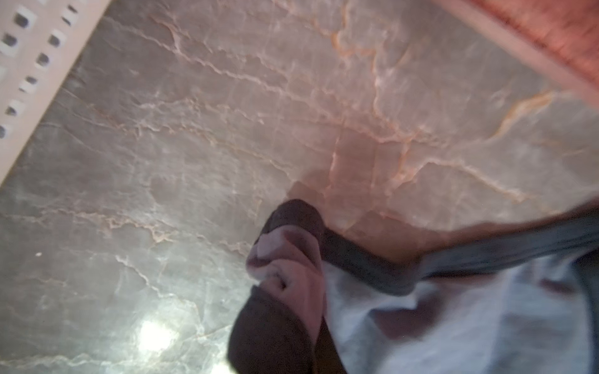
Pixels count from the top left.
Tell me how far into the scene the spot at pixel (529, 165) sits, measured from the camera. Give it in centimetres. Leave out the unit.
12.0
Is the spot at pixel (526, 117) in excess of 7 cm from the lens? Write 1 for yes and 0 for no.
1
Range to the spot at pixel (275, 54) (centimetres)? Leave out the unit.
11.3
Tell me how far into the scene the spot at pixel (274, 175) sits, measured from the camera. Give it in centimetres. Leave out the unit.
11.3
